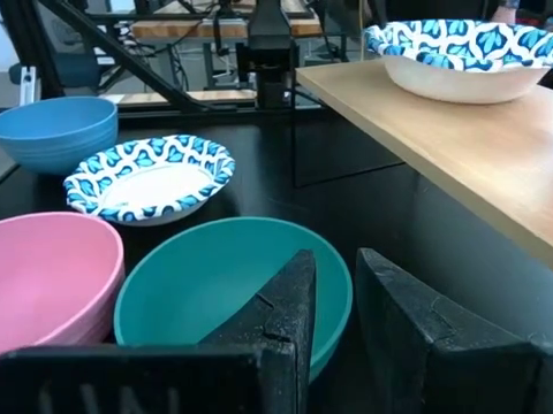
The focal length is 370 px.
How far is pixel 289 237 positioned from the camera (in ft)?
0.980

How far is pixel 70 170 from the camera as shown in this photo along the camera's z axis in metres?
0.505

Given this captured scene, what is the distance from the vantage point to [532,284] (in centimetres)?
32.2

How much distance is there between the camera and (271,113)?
2.166ft

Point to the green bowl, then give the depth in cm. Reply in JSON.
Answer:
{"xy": [219, 282], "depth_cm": 31.1}

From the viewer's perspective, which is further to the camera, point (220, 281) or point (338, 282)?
point (220, 281)

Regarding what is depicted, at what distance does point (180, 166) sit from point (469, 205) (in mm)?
398

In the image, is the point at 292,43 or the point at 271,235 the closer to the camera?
the point at 271,235

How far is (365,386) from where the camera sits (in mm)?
258

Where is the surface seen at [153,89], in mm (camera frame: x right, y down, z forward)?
(-204, -198, 648)

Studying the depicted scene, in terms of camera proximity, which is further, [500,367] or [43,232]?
[43,232]

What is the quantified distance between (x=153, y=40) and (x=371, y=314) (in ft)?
5.958

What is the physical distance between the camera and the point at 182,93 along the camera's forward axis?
663 mm

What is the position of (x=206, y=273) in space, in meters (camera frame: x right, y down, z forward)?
(-0.055, 0.053, 0.307)

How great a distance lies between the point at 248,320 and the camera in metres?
0.066

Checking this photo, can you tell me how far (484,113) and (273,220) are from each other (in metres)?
0.186

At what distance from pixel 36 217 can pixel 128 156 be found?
19.6 centimetres

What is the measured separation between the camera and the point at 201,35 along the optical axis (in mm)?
1571
